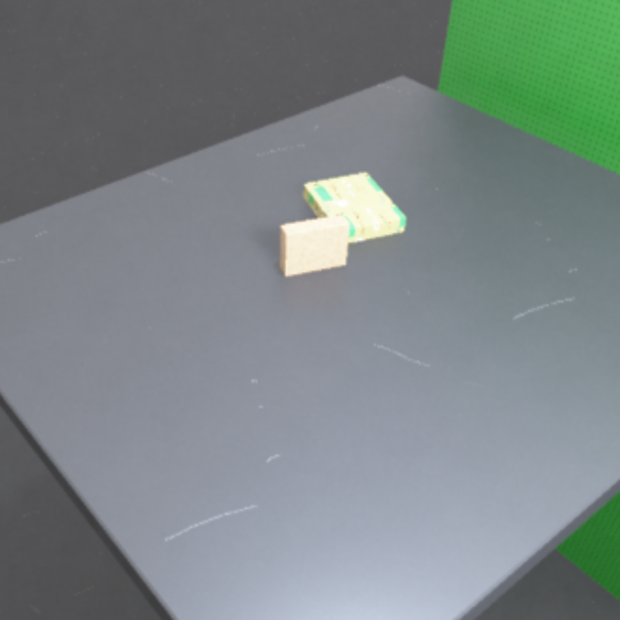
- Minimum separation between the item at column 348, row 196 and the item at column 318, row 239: 1.9 cm
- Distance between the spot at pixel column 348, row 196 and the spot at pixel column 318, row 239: 12.0 cm
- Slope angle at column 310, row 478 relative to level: 0°
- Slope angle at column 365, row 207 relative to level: 0°
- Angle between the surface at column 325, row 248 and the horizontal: 90°
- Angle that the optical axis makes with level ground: 40°
